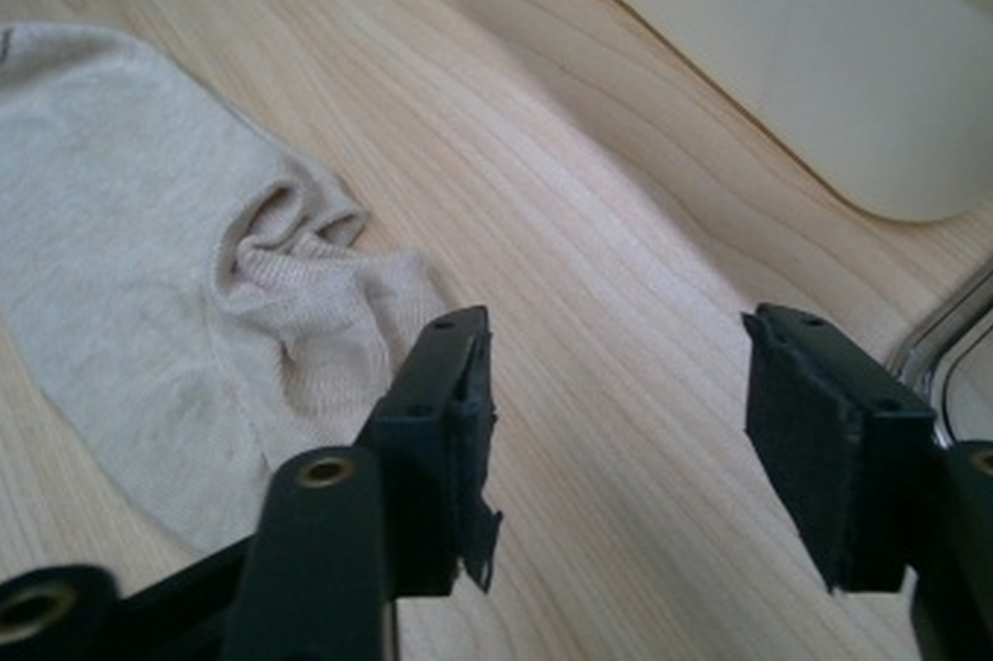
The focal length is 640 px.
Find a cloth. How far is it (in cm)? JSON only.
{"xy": [215, 330], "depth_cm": 16.8}
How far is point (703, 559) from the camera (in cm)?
14.1
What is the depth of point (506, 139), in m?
0.189
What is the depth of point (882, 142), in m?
0.146
